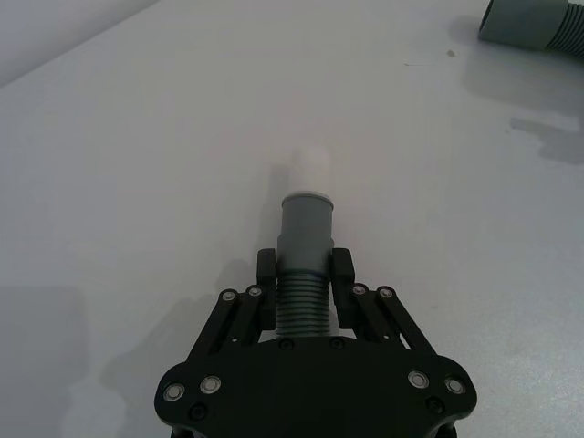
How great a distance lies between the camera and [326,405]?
0.093m

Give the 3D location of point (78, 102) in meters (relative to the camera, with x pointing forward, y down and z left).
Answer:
(0.193, -0.064, 0.115)

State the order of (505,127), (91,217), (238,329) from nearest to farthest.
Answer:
(238,329) → (91,217) → (505,127)

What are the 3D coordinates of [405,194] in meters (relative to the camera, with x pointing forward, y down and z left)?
(0.192, -0.014, -0.061)

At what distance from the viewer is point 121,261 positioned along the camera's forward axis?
16.2 cm

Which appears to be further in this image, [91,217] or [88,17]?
[88,17]

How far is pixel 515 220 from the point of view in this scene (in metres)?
0.193

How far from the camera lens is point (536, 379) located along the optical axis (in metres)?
0.162

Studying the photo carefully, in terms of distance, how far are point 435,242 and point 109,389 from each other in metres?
0.162

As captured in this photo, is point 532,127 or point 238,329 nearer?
point 238,329

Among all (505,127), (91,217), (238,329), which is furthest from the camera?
(505,127)

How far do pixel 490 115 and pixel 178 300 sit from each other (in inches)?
8.27

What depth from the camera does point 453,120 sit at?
0.216 metres

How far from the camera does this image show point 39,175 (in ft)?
0.568

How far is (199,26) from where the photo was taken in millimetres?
227

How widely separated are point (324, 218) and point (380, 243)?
3.3 cm

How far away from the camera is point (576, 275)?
0.609 feet

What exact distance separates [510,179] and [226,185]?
0.159 m

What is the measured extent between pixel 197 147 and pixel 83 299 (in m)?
0.091

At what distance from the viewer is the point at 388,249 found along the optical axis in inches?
7.01

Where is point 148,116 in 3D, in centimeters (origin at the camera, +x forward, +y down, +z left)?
(19.5, -5.7, 7.8)

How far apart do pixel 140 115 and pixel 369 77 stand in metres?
0.138

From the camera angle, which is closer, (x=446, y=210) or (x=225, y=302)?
(x=225, y=302)
